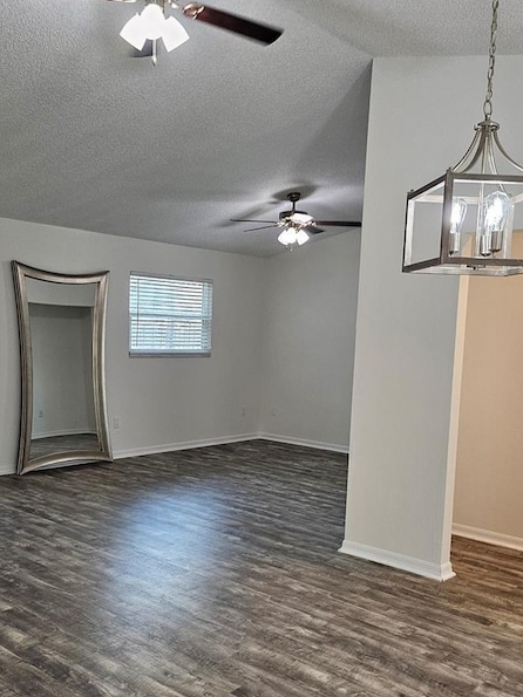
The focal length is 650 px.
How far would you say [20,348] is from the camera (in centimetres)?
622

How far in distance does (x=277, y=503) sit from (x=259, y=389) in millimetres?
3684

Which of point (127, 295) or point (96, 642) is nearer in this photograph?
point (96, 642)

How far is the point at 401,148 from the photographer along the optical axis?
13.7 ft

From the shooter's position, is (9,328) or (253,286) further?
(253,286)

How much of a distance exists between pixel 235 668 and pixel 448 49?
3.53 metres

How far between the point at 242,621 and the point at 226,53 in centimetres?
314

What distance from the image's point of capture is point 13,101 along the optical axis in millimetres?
4146

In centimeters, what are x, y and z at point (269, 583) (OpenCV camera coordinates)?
(4, 137, 372)

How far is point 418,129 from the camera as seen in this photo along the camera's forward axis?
4128mm

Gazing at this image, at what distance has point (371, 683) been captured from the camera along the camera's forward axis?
2694mm

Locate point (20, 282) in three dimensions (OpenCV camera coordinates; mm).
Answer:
(-2298, -623, 6167)

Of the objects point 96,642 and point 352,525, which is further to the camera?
point 352,525

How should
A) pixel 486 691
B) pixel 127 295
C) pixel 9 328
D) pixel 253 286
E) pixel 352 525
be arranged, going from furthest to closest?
pixel 253 286, pixel 127 295, pixel 9 328, pixel 352 525, pixel 486 691

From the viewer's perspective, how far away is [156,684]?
258 centimetres

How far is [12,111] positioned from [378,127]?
2350 mm

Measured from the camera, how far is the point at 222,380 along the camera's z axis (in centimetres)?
859

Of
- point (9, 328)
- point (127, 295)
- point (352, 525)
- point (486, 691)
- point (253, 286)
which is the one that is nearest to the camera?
point (486, 691)

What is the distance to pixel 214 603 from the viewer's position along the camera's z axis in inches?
134

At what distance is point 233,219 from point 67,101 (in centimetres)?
305

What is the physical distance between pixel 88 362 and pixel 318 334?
313 cm

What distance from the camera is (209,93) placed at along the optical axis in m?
4.32

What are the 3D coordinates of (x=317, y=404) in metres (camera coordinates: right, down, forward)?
(0.72, 0.74, 8.58)
